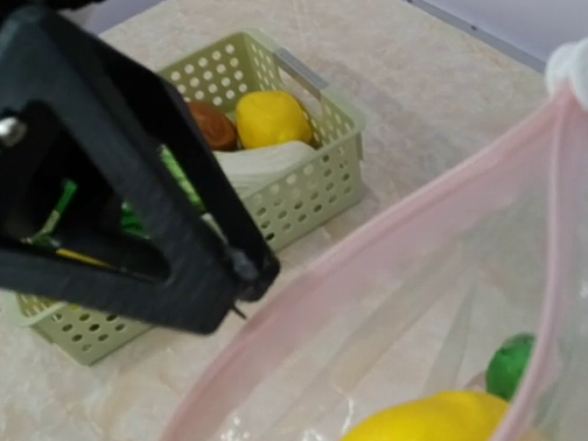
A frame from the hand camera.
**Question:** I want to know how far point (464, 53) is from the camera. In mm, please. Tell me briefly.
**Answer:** Roughly 606 mm from the viewpoint.

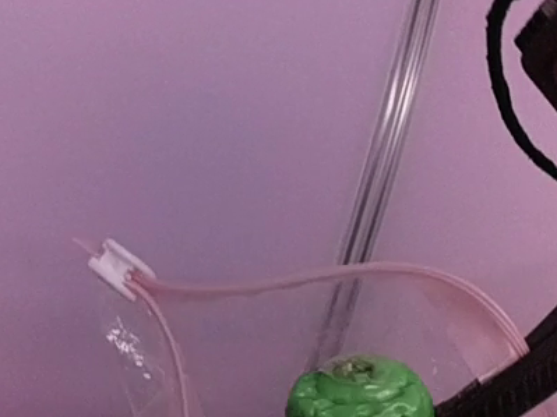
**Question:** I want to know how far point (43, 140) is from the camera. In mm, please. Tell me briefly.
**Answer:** Roughly 408 mm from the viewpoint.

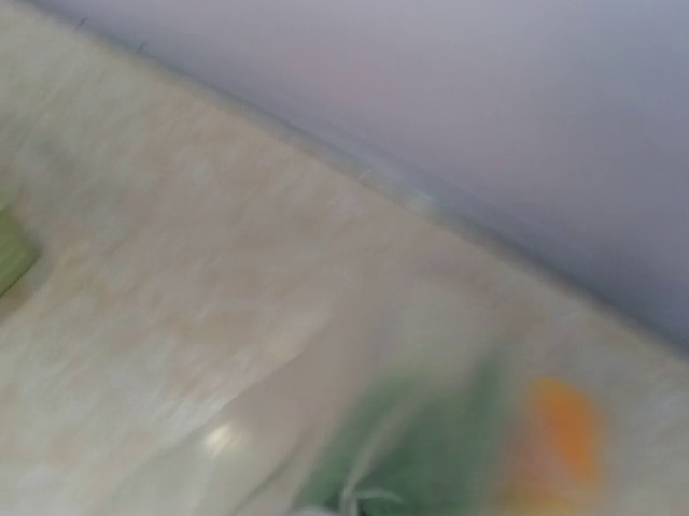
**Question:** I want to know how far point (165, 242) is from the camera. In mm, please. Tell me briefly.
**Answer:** Roughly 447 mm from the viewpoint.

